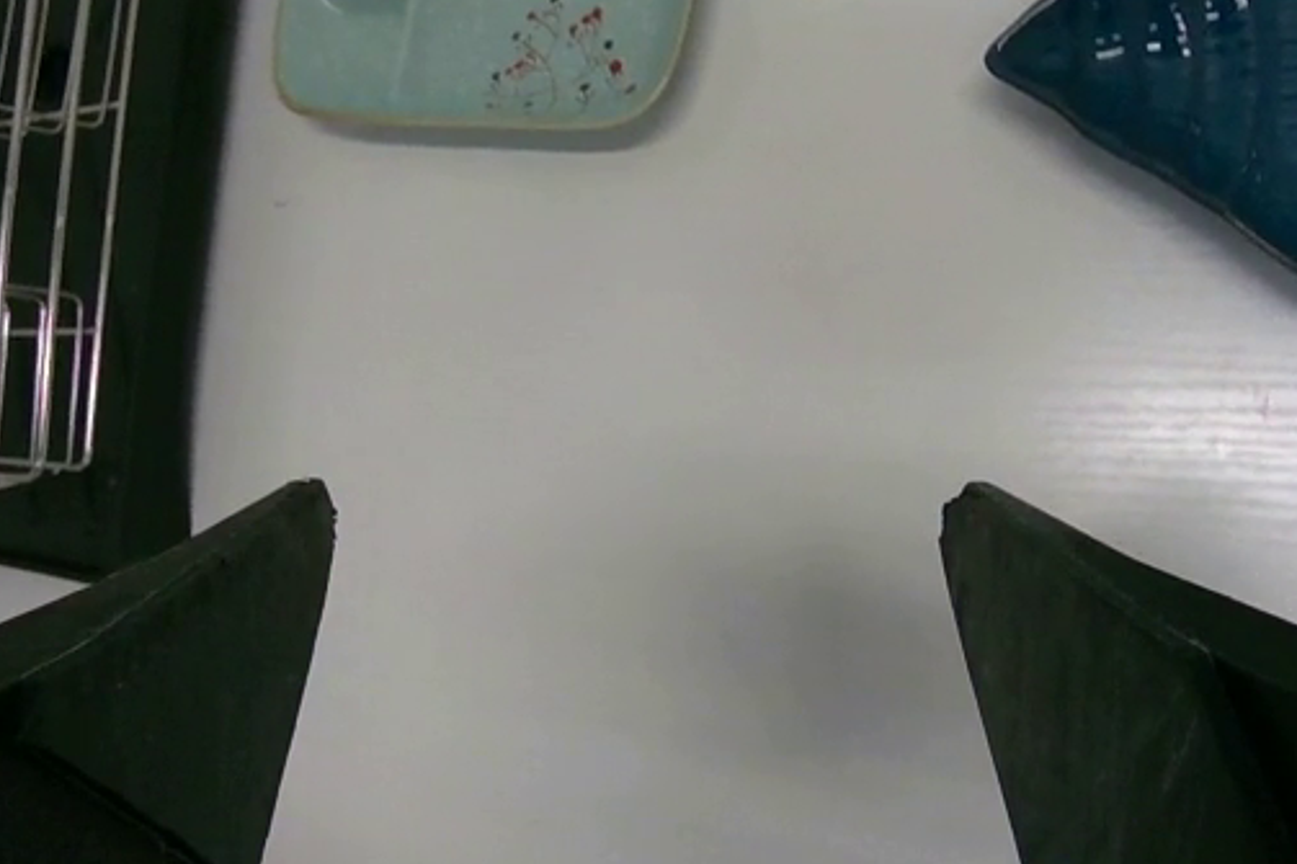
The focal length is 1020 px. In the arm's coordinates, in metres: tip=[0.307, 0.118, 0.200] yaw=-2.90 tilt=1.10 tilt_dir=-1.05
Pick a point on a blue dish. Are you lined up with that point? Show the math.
Blue dish: pixel (1282, 34)
Spot straight below the gripper: (948, 516)
Offset right in the image ≈ 0.108 m
Offset up in the image ≈ 0.135 m
Image right, in the arm's axes = (cos(yaw), sin(yaw)) = (cos(-2.90), sin(-2.90)) = (-0.971, -0.239)
Image up, in the arm's axes = (-sin(yaw), cos(yaw)) = (0.239, -0.971)
Move = offset right · image right + offset up · image up = 0.108 · (-0.971, -0.239) + 0.135 · (0.239, -0.971) = (-0.073, -0.157) m
New position = tip + move = (0.307, 0.118) + (-0.073, -0.157) = (0.234, -0.039) m
Length of the move = √((-0.073)² + (-0.157)²) = 0.173 m
Lined up (within 0.02 m)? 0.173 ≥ 0.02, so no
